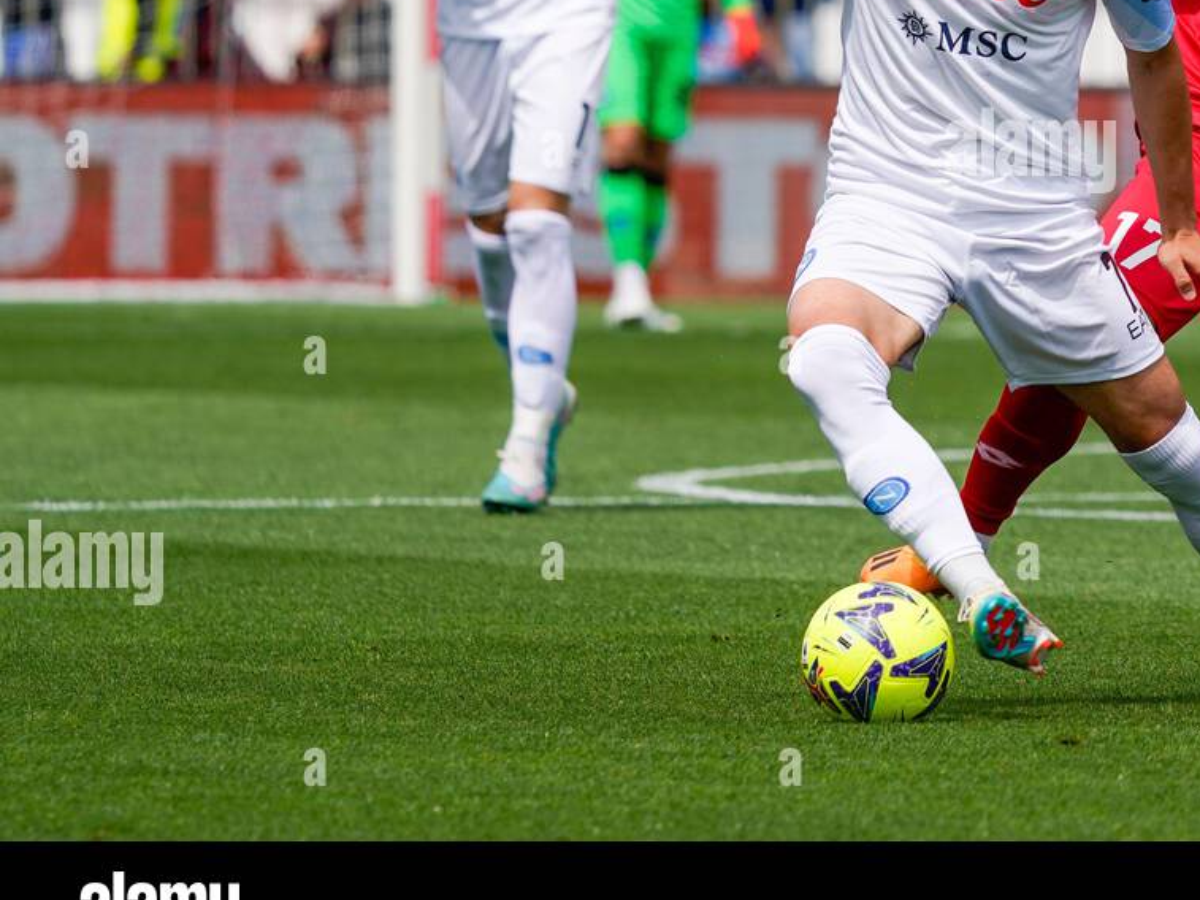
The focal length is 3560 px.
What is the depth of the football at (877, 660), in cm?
664.5
